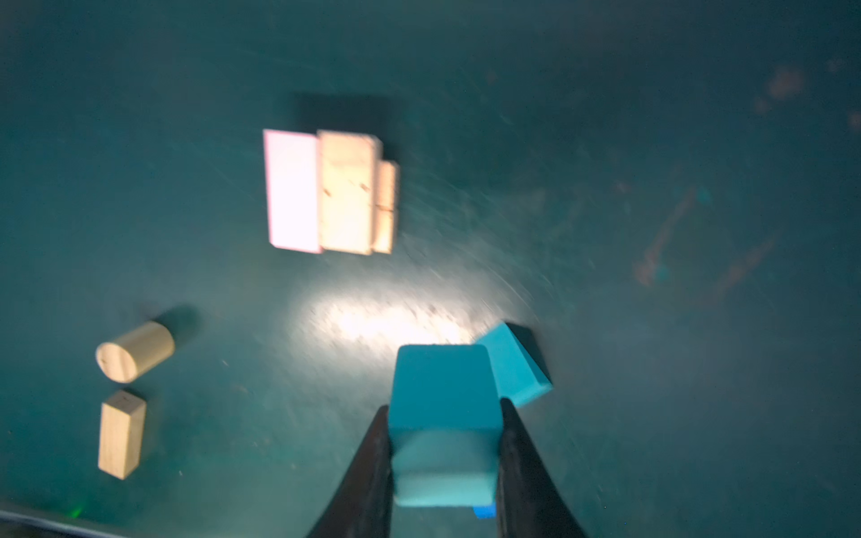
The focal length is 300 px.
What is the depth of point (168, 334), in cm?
23.6
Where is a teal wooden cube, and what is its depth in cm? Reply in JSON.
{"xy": [444, 411], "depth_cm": 7.6}
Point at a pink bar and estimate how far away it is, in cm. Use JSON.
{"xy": [288, 148], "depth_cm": 16.0}
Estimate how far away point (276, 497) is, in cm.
27.3
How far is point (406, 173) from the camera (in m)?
0.18
